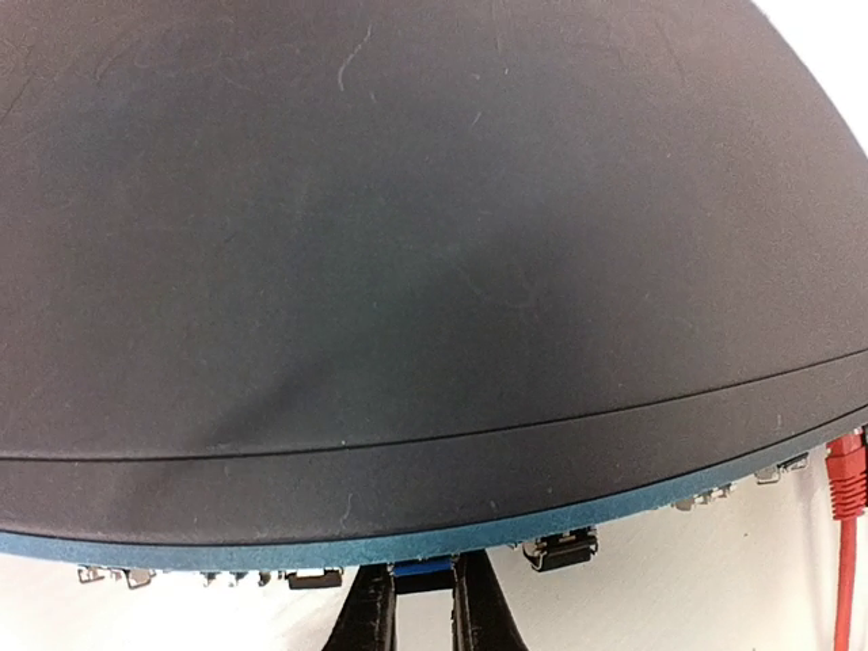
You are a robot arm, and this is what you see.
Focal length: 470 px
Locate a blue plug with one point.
421,568
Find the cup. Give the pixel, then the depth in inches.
I can't find the cup in this picture.
